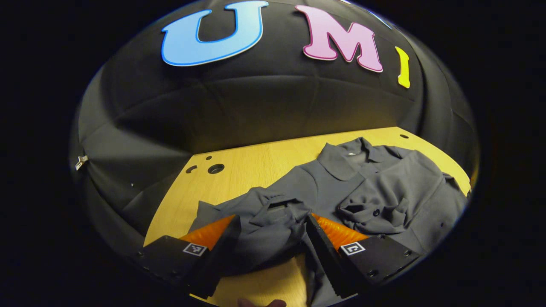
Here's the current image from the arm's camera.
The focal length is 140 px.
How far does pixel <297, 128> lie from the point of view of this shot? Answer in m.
Somewhere near 0.472 m.
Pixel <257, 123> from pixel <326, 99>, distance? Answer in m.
The distance is about 0.252 m.
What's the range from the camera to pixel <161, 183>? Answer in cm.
I'd say 40.2 cm.
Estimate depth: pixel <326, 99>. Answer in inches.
15.7 in, roughly.
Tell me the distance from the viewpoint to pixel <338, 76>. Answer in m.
Its depth is about 0.334 m.
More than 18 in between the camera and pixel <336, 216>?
no
